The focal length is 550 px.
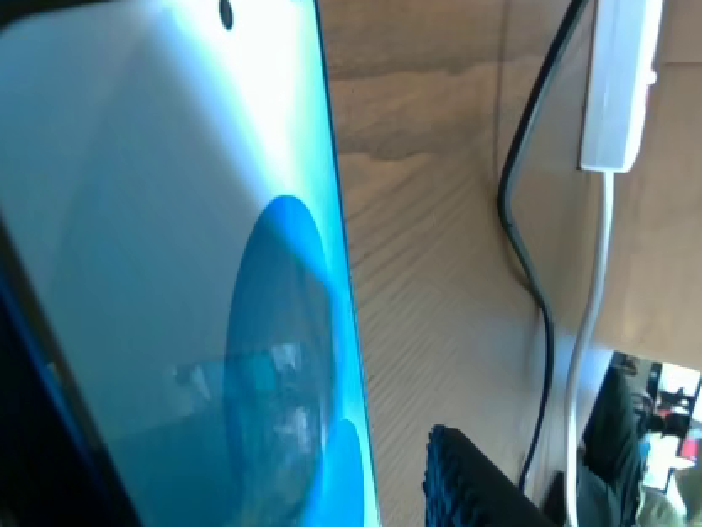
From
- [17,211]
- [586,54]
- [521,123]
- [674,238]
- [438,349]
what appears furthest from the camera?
[674,238]

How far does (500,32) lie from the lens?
0.603 ft

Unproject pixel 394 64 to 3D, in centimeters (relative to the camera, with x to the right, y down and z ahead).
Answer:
(1.0, -4.6, 12.8)

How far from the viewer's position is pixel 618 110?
1.008ft

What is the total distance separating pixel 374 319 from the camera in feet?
0.472

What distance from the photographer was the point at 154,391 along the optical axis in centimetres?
6.5

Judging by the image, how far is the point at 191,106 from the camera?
6.5 centimetres

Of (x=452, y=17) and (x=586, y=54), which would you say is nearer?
(x=452, y=17)

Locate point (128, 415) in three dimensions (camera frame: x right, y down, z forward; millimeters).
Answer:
(-26, 17, 62)

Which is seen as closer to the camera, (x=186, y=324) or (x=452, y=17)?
(x=186, y=324)

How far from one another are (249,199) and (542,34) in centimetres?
19.0

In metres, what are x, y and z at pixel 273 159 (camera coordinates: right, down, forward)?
(-0.012, -0.016, 0.082)

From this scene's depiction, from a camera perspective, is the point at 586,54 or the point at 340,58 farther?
the point at 586,54

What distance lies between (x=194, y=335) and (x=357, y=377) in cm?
5.6

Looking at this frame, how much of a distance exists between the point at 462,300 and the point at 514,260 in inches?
2.53

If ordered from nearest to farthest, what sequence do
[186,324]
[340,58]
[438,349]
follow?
[186,324]
[340,58]
[438,349]

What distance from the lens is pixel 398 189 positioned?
0.462 ft

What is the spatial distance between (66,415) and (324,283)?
2.13 inches

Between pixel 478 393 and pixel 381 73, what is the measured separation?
0.165 m

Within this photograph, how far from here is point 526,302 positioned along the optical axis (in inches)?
11.36

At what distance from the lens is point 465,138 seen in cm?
17.4

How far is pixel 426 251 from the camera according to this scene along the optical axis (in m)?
0.165

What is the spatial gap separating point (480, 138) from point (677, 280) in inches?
27.47
